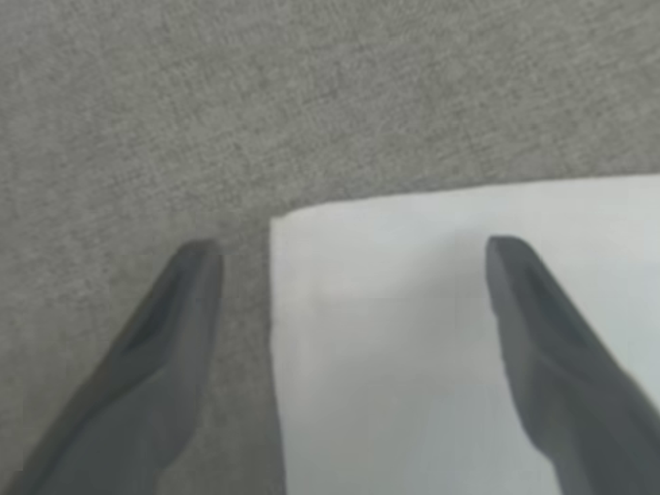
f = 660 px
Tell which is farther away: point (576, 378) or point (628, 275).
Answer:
point (628, 275)
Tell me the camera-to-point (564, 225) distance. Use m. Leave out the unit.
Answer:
0.127
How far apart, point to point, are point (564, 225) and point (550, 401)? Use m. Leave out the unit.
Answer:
0.055
